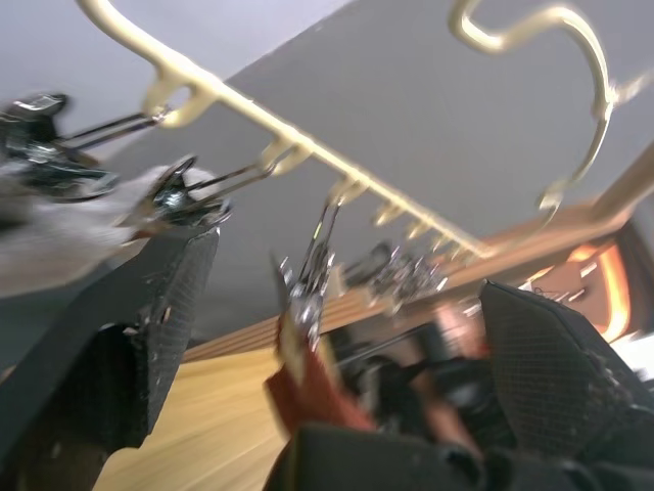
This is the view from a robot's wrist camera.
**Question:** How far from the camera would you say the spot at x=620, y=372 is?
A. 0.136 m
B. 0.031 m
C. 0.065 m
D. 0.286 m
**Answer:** C

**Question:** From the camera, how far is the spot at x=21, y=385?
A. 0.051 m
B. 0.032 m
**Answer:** A

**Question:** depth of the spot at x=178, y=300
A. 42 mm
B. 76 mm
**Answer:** B

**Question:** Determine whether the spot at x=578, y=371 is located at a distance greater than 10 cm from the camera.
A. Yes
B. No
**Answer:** B

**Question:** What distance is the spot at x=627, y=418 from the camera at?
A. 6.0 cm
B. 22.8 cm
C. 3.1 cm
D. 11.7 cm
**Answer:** A

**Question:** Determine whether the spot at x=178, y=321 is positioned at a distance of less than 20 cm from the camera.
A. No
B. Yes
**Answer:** B

